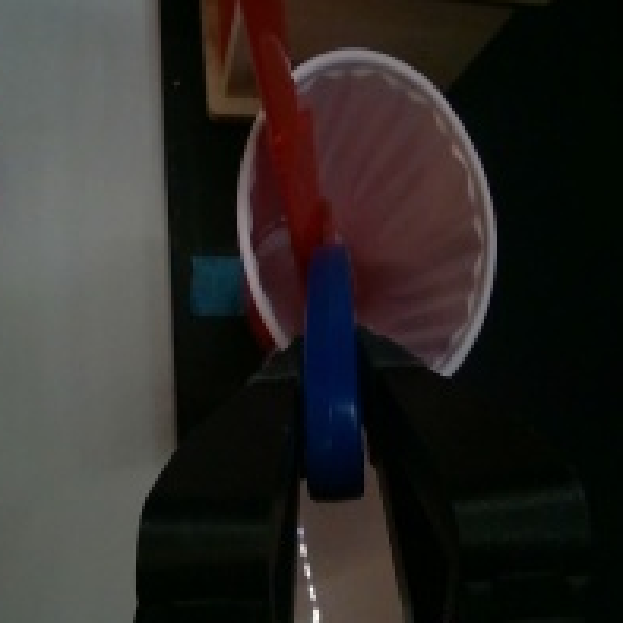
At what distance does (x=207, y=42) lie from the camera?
27.9 cm

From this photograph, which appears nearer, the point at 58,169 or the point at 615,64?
the point at 58,169

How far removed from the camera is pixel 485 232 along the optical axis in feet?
0.61

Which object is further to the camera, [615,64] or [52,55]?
[615,64]

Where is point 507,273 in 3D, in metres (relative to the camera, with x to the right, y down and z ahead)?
(0.126, -0.018, 0.319)

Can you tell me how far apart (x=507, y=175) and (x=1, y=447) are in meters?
0.32

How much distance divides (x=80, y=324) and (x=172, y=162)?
80 millimetres

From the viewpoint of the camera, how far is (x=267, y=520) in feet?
0.24

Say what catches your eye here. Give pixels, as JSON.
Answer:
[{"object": "pizza cutter", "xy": [327, 368]}]

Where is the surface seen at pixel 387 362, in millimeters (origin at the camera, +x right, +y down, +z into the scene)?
(17, 9, 115)

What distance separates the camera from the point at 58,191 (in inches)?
9.81

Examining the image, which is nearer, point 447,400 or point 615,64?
point 447,400

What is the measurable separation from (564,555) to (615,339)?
31.2cm

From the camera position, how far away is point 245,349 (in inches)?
10.29

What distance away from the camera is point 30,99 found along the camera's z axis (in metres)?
0.25

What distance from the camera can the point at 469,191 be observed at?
19.1 centimetres

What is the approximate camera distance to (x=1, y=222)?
0.24m

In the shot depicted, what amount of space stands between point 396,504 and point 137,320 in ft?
0.57
